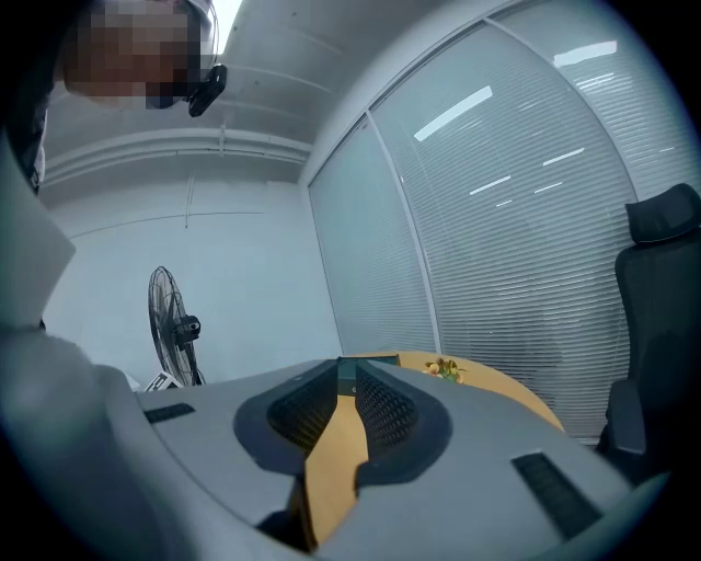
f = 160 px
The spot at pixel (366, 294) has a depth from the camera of 1.3 meters.
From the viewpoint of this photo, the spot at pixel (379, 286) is 1.2 meters away.
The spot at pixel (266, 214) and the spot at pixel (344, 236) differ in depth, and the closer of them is the spot at pixel (344, 236).
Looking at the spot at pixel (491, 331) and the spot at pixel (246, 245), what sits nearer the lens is the spot at pixel (491, 331).
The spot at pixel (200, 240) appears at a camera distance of 1.4 meters.
